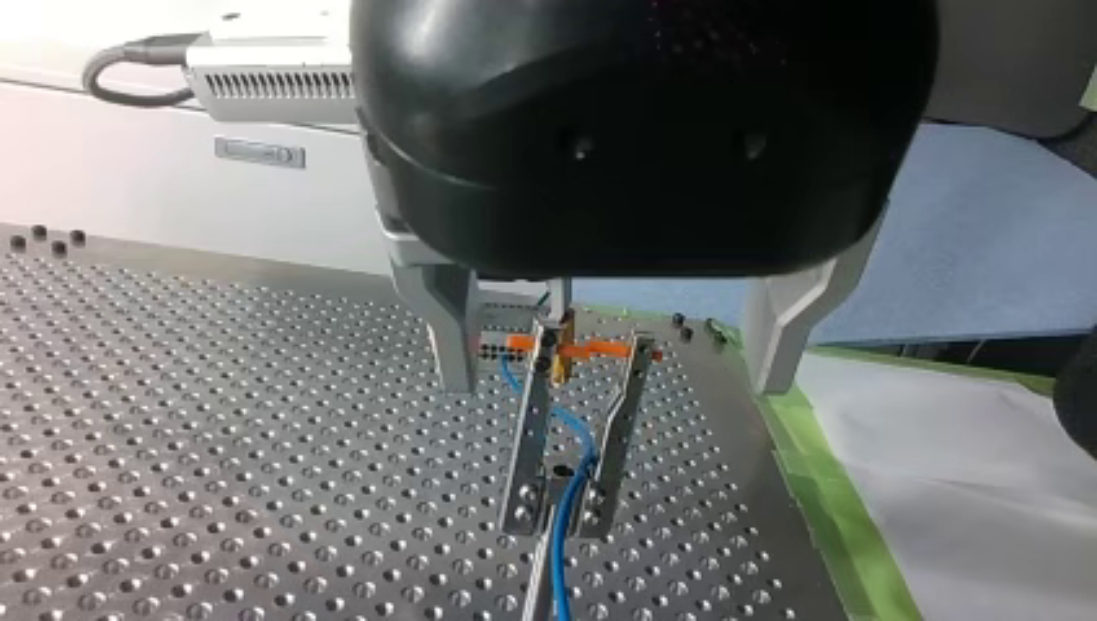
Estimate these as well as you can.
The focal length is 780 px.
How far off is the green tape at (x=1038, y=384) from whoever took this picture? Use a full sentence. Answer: The distance between the lens and the green tape at (x=1038, y=384) is 71.6 cm.
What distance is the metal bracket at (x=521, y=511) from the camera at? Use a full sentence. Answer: From where the picture was taken, the metal bracket at (x=521, y=511) is about 21.4 cm away.
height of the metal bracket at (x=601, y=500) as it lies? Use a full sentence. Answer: In this pose, the height of the metal bracket at (x=601, y=500) is 16.1 cm.
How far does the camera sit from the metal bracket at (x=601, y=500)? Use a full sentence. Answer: The estimated depth of the metal bracket at (x=601, y=500) from the camera is 21.9 cm.
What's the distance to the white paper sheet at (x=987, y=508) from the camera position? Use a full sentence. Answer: The white paper sheet at (x=987, y=508) sits 49.5 cm from the camera.
